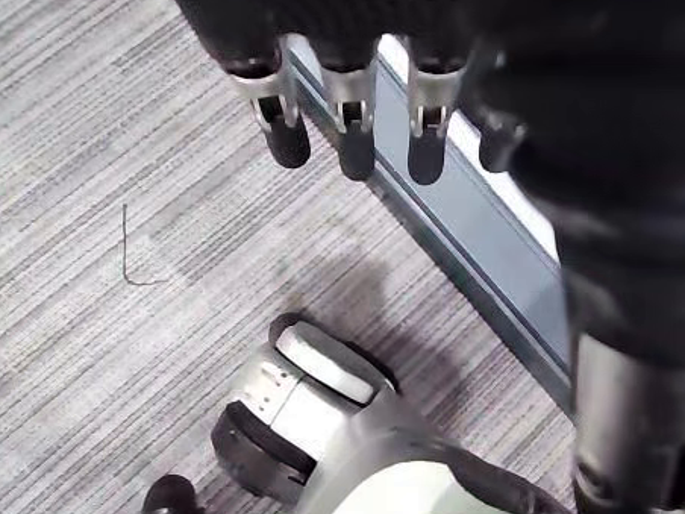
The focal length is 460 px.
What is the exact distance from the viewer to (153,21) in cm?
62.4

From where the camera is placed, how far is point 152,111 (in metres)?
0.61

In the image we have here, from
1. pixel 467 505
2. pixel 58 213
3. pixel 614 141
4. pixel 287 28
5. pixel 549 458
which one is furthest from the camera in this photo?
pixel 58 213

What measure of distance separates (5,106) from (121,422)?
394 millimetres

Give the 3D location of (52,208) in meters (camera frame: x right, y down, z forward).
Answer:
(-0.334, -0.055, 0.596)

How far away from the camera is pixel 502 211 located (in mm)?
466

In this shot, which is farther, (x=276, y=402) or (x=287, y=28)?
(x=276, y=402)

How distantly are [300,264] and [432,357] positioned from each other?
20.5 centimetres

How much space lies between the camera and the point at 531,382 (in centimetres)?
56.6

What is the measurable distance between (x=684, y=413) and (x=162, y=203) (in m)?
0.60

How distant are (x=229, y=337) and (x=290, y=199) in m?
0.19

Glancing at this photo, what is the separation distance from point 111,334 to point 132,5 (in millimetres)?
403

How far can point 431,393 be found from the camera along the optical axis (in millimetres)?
567

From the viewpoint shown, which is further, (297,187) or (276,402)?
(297,187)

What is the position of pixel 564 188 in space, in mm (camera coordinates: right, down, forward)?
(32, -10, 63)

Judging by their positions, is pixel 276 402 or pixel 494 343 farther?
pixel 494 343

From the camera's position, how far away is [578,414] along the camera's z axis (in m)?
0.08

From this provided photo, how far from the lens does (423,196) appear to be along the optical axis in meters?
0.47

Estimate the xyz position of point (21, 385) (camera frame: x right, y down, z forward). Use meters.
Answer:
(-0.359, 0.148, 0.571)

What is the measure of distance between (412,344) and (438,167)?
1.341 feet

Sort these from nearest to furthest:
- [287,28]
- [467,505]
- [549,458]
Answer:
[287,28] < [467,505] < [549,458]

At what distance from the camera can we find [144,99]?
614mm

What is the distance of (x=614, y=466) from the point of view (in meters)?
0.08
